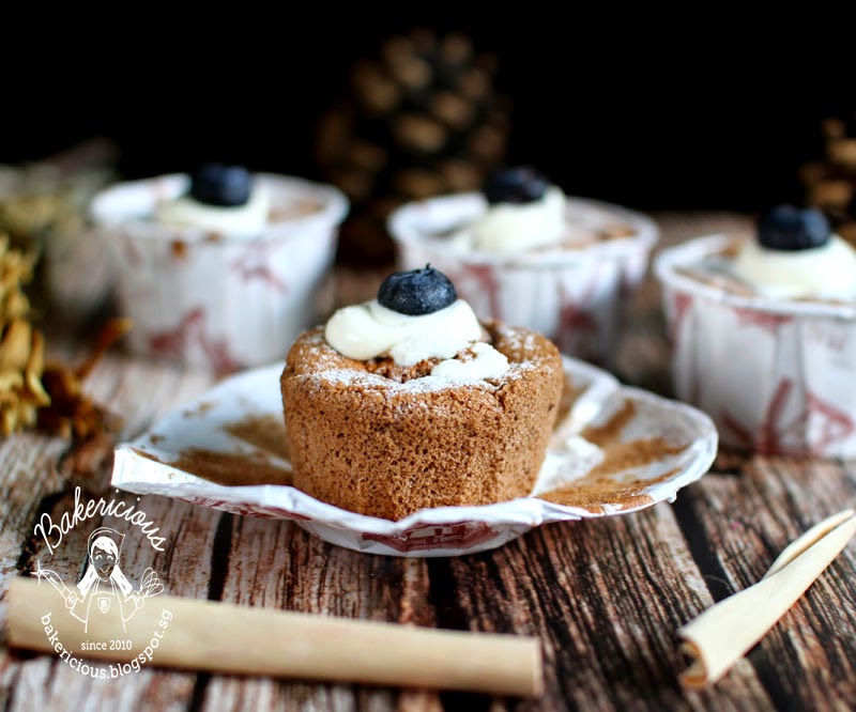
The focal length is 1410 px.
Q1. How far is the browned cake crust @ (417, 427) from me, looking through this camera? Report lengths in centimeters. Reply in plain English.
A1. Estimated at 27.5 centimetres.

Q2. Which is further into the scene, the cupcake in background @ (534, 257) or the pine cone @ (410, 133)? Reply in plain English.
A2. That's the pine cone.

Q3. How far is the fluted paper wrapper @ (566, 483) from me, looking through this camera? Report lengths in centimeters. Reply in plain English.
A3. Somewhere near 30.4 centimetres.

